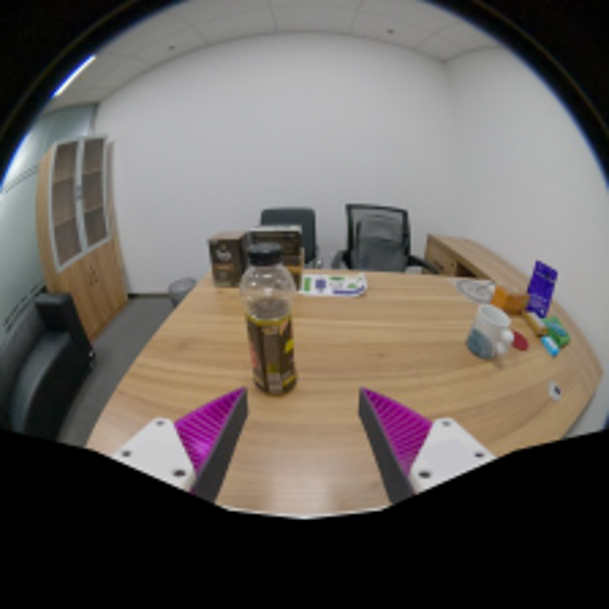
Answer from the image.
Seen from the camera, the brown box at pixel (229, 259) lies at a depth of 0.640 meters.
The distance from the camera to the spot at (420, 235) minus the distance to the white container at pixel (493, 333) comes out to 1.330 meters.
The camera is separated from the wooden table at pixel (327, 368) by 0.410 meters.
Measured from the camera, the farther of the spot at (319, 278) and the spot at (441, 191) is the spot at (441, 191).
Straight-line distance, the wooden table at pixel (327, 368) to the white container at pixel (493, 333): 0.354 meters.
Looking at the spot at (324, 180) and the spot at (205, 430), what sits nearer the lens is the spot at (205, 430).
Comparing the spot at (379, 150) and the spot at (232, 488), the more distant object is the spot at (379, 150).
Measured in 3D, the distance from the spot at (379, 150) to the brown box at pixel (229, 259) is 1.470 meters.
